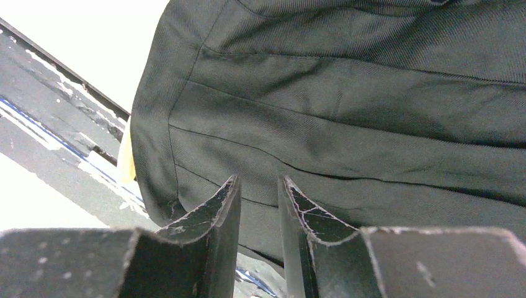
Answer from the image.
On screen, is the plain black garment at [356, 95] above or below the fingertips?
above
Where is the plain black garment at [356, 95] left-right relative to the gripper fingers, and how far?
0.064 meters to the right
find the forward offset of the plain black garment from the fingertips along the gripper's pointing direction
0.057 meters
